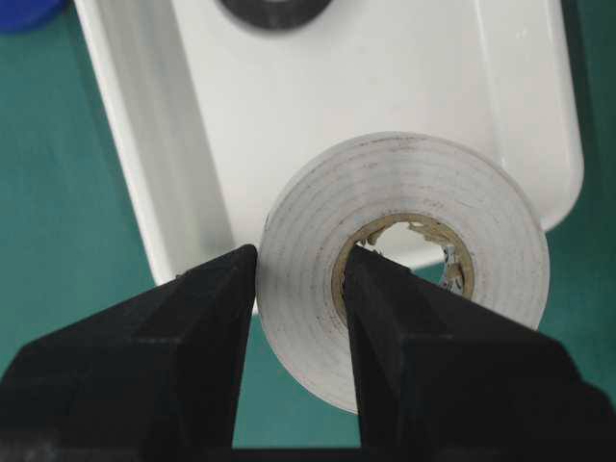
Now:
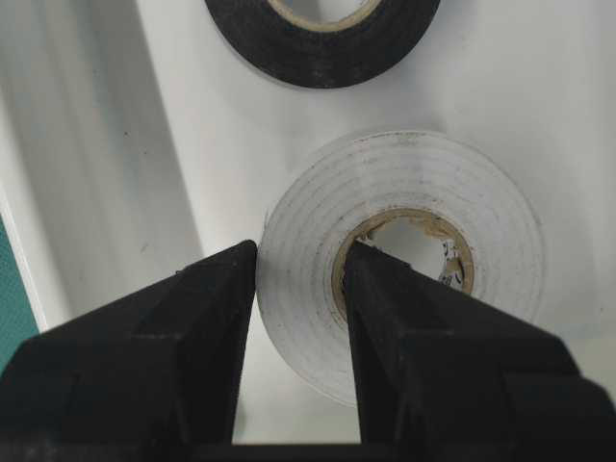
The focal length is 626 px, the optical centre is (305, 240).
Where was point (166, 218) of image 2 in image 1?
[184, 113]
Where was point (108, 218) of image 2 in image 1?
[153, 108]
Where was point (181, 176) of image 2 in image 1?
[193, 88]
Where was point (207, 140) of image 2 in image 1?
[208, 66]
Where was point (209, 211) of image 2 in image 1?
[210, 109]
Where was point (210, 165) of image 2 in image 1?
[210, 81]
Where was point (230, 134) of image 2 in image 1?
[222, 62]
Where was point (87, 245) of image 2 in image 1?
[144, 119]
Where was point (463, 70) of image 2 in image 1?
[360, 24]
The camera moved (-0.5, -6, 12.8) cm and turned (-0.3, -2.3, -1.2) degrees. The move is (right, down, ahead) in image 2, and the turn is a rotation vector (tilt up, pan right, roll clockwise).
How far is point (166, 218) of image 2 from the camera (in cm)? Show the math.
Same point in image 1: (184, 113)
Lens distortion: small
Corrected for the turn = (184, 113) rotated by (0.3, 2.3, 1.2) degrees = (212, 108)
Parallax in y = 108 - 218 = -110 px
Pixels from centre = 108 - 240 = -132 px
Depth = (focal length * move down - pixels from centre * move ahead) / parallax = (626 * (-6) - (-132) * 12.8) / (-110) = (-3756 - (-1689.6)) / (-110) = -2066.4 / (-110) = 18.8 cm
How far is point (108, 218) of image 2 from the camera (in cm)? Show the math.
Same point in image 1: (153, 108)
Lens distortion: small
Corrected for the turn = (153, 108) rotated by (0.3, 2.3, 1.2) degrees = (182, 103)
Parallax in y = 103 - 218 = -115 px
Pixels from centre = 103 - 240 = -137 px
Depth = (focal length * move down - pixels from centre * move ahead) / parallax = (626 * (-6) - (-137) * 12.8) / (-115) = (-3756 - (-1753.6)) / (-115) = -2002.4 / (-115) = 17.4 cm
